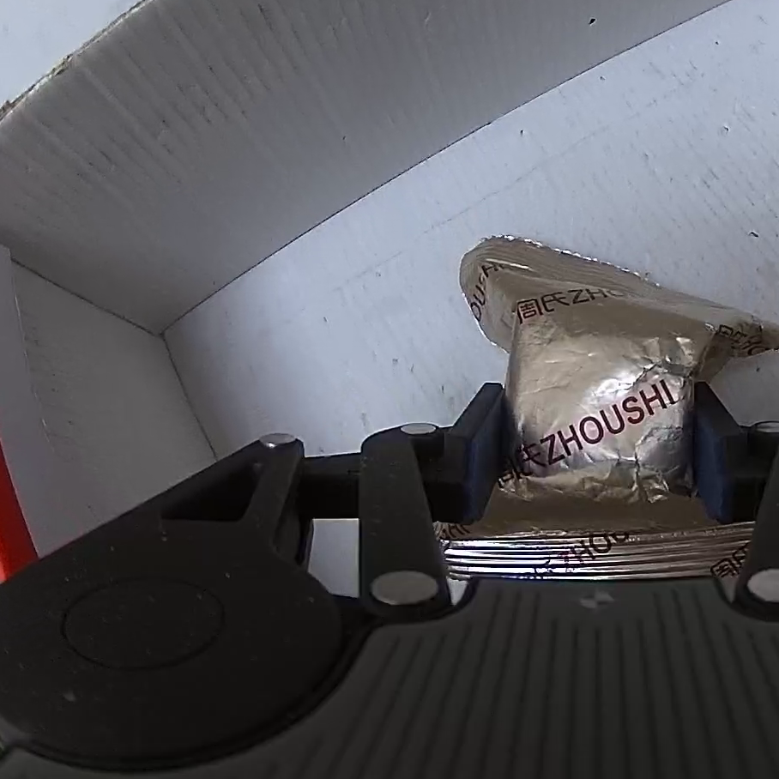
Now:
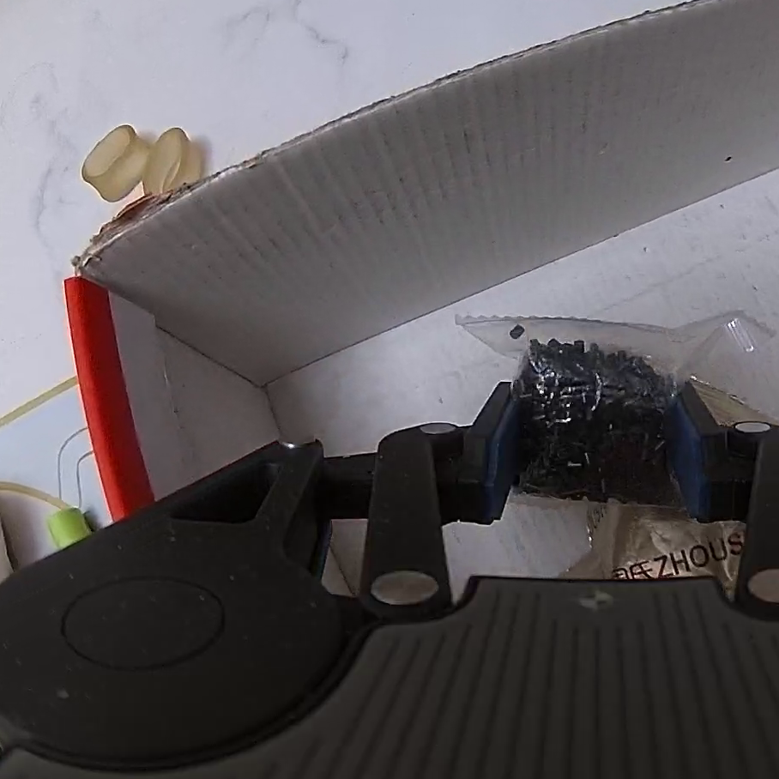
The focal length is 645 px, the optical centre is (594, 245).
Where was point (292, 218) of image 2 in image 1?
[114, 126]
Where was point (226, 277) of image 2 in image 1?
[71, 202]
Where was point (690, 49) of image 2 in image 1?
out of view
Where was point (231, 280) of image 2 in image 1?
[77, 204]
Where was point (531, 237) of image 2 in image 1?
[385, 129]
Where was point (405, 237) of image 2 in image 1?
[240, 137]
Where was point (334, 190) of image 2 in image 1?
[145, 89]
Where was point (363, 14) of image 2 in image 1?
out of view
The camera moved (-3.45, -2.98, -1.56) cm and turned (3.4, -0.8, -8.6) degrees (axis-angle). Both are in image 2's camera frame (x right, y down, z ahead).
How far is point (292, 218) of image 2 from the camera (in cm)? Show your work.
Match in image 1: (114, 126)
Lens distortion: too large to triangulate
Estimated depth ~ 13.3 cm
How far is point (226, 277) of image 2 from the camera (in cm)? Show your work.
Match in image 1: (71, 202)
Lens distortion: too large to triangulate
Estimated depth ~ 13.6 cm
